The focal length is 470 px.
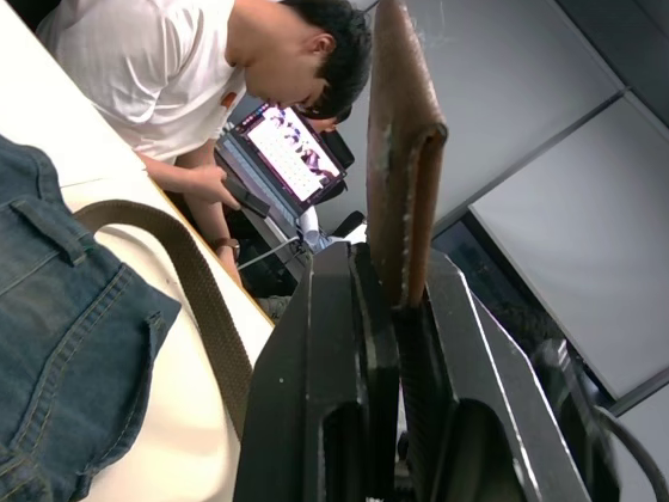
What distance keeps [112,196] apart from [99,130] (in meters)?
0.095

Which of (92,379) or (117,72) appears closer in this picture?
(92,379)

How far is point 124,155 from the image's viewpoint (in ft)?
1.486

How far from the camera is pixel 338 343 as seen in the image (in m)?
0.062

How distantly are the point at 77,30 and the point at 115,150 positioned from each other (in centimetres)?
44.4

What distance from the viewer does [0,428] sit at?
192mm

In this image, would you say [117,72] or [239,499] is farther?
[117,72]

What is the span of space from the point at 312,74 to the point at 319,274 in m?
0.879

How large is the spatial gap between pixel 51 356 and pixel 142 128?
0.685 m

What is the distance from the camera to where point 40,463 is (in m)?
0.196

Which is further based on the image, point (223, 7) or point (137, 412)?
point (223, 7)

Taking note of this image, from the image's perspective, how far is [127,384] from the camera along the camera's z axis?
0.263 meters

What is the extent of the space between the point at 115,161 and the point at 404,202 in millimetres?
431

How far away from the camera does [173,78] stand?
0.825m

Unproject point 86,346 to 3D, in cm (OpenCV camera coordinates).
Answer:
(-13.2, 5.1, 25.6)

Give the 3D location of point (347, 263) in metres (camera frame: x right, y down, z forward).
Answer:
(0.002, 0.002, 0.077)

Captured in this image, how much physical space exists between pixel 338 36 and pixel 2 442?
0.834m

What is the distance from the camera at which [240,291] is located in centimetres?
51.5

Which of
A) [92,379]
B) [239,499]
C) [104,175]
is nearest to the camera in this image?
[239,499]

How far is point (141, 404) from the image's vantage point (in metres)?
0.259

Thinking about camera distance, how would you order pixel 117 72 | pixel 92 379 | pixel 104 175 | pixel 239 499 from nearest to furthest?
pixel 239 499 → pixel 92 379 → pixel 104 175 → pixel 117 72

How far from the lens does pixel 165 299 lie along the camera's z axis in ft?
1.072

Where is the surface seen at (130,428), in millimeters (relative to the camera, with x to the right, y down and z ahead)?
(-104, 91, 246)
